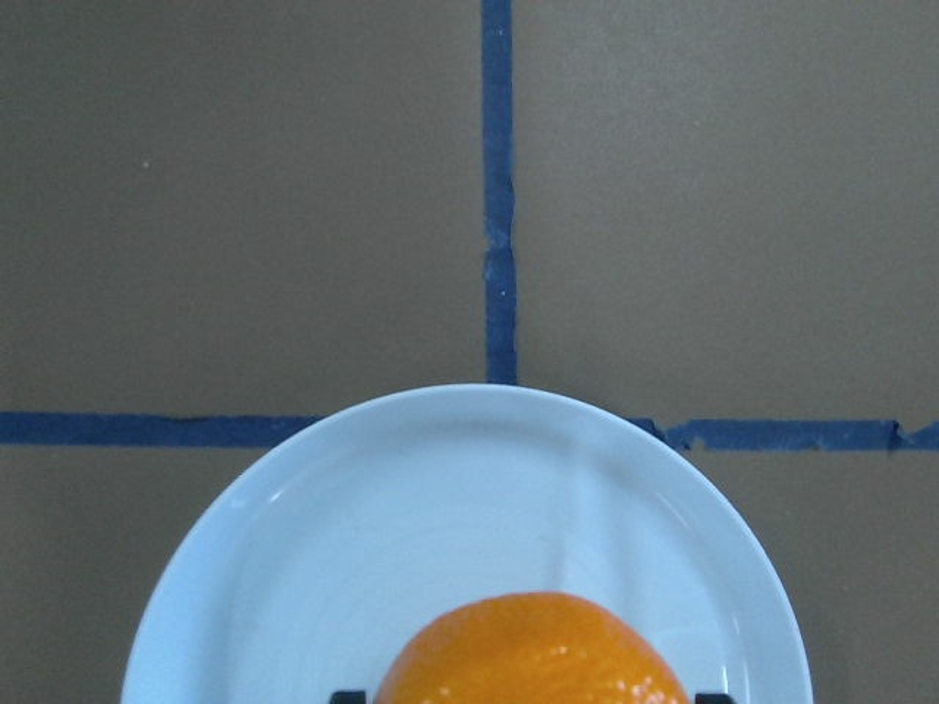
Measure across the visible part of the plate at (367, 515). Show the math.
Actual size ~ 16.4 cm
Edges: (182, 544), (757, 544)
Apparent size = 757 - 182 = 575 px
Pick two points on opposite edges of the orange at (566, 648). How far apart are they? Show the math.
Actual size ~ 6.4 cm
Edges: (405, 648), (653, 648)
Apparent size = 653 - 405 = 248 px
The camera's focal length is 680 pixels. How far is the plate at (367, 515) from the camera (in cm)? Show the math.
Depth = focal length * actual size / apparent size = 680 * 16.4 / 575 = 19.4 cm
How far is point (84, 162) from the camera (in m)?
0.215
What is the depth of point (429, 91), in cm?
22.0
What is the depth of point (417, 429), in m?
0.199
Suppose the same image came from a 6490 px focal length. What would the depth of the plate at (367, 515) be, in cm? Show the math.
Depth = focal length * actual size / apparent size = 6490 * 16.4 / 575 = 185.1 cm
